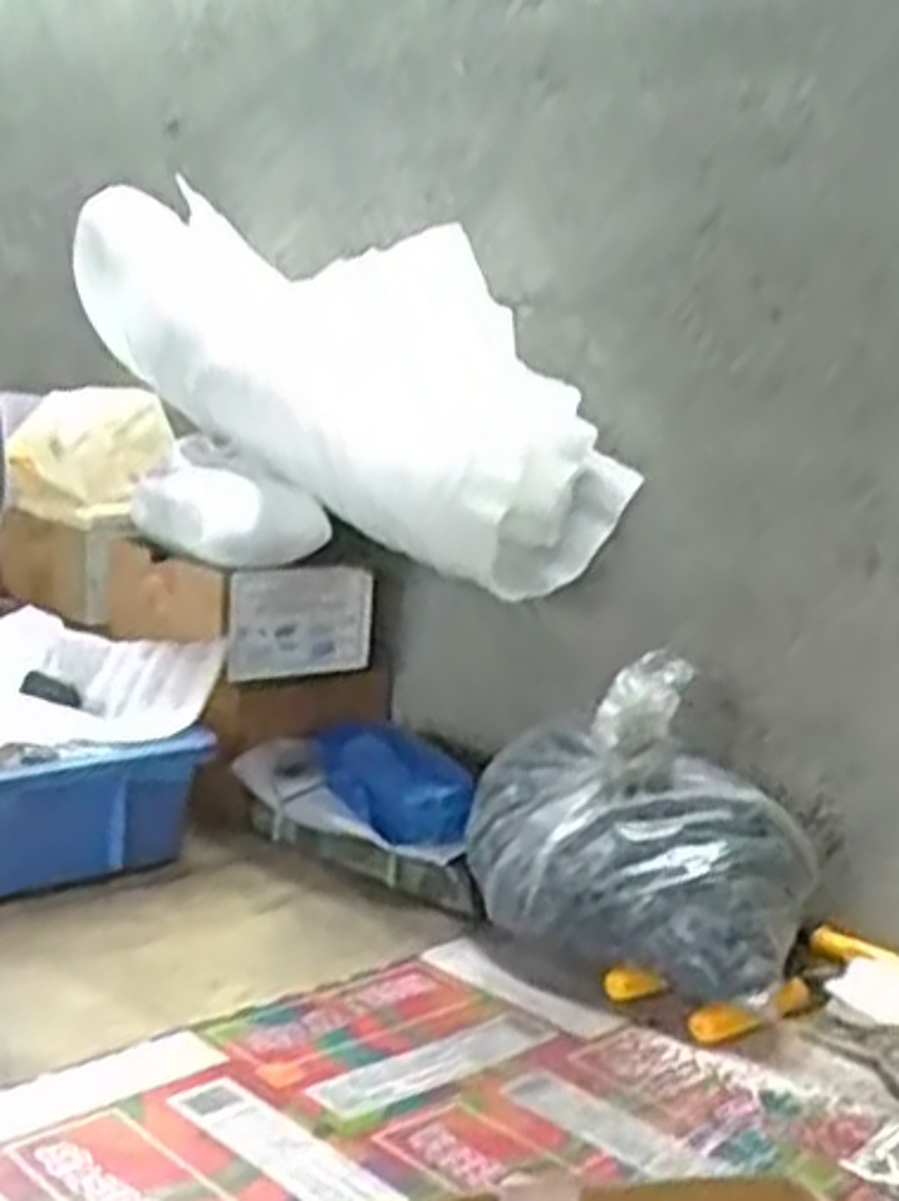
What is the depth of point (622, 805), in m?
0.684
